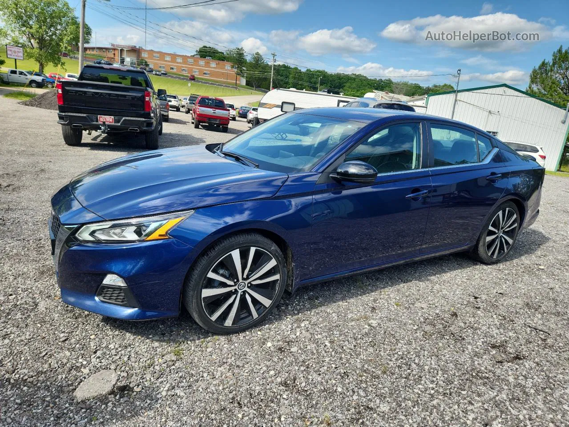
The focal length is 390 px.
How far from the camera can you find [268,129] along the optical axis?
3986 mm

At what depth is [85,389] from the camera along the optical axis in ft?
7.14

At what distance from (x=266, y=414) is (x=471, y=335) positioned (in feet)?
6.03

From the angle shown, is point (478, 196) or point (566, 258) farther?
point (566, 258)

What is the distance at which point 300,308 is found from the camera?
3221 millimetres

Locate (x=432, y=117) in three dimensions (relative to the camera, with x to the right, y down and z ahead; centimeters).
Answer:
(149, -97, 393)

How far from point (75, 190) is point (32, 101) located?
73.9ft

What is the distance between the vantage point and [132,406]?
2.10m

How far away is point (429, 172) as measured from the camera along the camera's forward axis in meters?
3.65

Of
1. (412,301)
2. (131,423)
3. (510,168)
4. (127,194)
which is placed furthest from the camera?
(510,168)

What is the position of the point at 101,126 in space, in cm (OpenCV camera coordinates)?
(-431, -205, 917)

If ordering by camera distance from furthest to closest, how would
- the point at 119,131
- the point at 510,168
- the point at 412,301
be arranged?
1. the point at 119,131
2. the point at 510,168
3. the point at 412,301

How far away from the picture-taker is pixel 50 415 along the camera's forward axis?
6.48 feet

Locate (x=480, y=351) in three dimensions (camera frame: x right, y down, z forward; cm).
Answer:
(144, 102, 287)

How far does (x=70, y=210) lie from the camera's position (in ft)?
8.55

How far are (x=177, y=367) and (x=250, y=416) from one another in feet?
1.95

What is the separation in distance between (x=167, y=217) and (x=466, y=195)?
2.95 metres

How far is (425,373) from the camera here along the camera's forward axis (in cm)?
257

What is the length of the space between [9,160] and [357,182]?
304 inches

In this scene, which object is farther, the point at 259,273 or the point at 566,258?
the point at 566,258

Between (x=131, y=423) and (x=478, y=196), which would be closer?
(x=131, y=423)

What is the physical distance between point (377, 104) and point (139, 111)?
7481 millimetres

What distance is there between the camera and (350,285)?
146 inches
